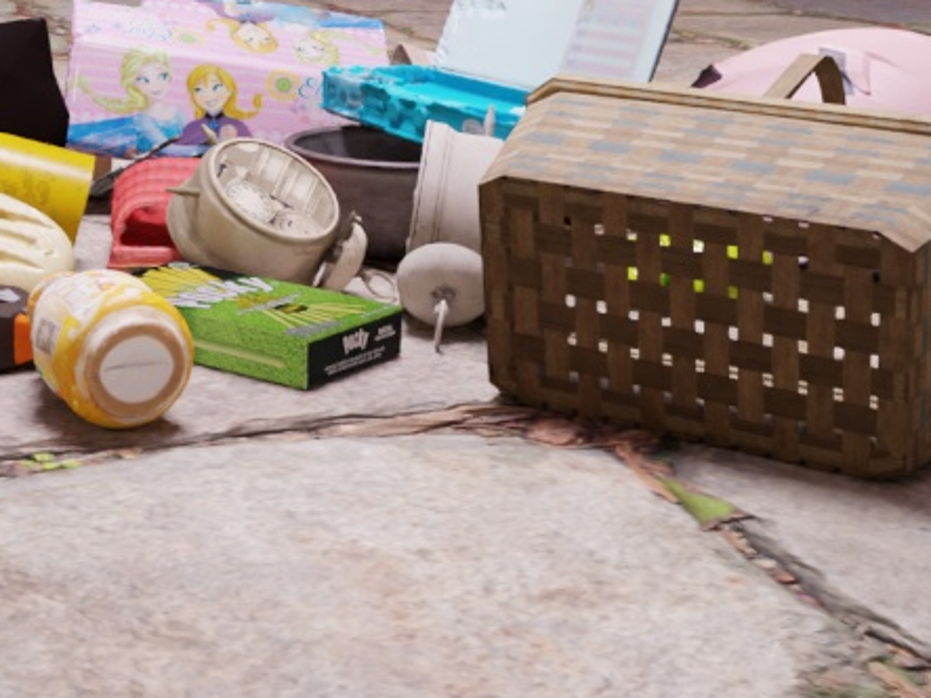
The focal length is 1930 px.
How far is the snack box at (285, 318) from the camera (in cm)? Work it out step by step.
Opposite edges: (138, 274), (402, 320)
True size across the line of sight ≈ 13.6 cm
Size in the image = sqrt((402 - 138)^2 + (320 - 274)^2) = 268 px
Distance from the camera = focal length * true size / size in the image = 1930 * 13.6 / 268 = 97.9 cm
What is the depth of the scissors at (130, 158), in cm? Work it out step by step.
Opposite edges: (90, 191), (178, 138)
True size across the line of sight ≈ 6.6 cm
Size in the image = sqrt((178 - 90)^2 + (191 - 138)^2) = 103 px
Distance from the camera = focal length * true size / size in the image = 1930 * 6.6 / 103 = 123.7 cm
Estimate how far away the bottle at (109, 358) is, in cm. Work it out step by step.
Opposite edges: (28, 346), (192, 346)
True size across the line of sight ≈ 7.4 cm
Size in the image = 192 - 28 = 164 px
Distance from the camera = focal length * true size / size in the image = 1930 * 7.4 / 164 = 87.1 cm
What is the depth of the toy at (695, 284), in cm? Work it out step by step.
Opposite edges: (627, 278), (772, 253)
True size across the line of sight ≈ 8.4 cm
Size in the image = sqrt((772 - 627)^2 + (278 - 253)^2) = 147 px
Distance from the camera = focal length * true size / size in the image = 1930 * 8.4 / 147 = 110.3 cm
